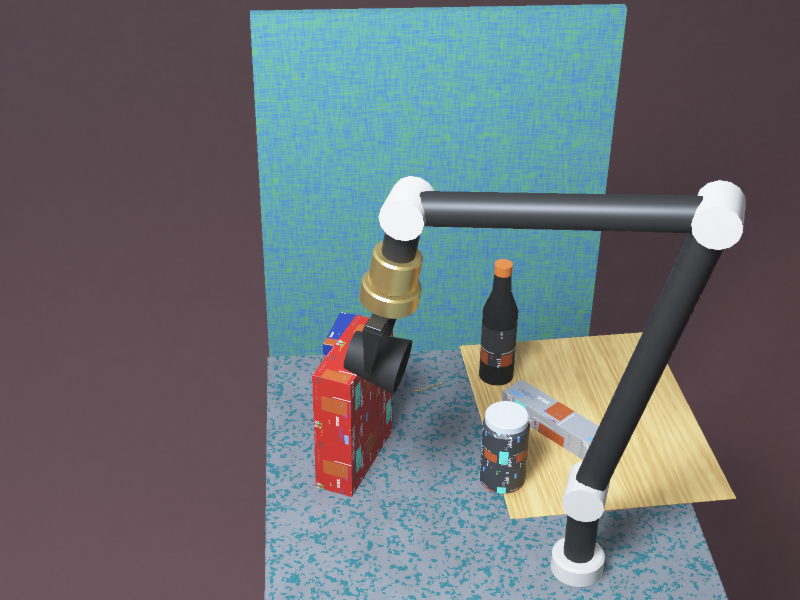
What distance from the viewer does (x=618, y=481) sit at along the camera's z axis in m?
2.028

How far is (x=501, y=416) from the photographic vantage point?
194.4cm

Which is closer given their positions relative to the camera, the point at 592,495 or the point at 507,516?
the point at 592,495

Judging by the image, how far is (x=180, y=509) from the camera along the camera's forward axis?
3201mm

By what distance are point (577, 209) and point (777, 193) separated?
3.240 metres

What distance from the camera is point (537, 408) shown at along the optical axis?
6.931 feet

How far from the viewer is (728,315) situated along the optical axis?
12.877 ft

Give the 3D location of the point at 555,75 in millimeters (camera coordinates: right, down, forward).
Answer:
(289, -417, 2387)

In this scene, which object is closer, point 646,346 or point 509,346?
point 646,346

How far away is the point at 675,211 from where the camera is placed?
4.895 ft

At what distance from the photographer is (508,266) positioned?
2113 millimetres

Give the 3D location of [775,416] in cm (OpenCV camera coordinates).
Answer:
(103.0, 32.0, 352.8)

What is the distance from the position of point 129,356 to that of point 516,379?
1.776 metres

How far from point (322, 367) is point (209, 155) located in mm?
2961

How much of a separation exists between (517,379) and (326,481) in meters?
0.427

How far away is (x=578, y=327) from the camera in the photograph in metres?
2.722

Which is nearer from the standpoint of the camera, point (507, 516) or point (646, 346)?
point (646, 346)
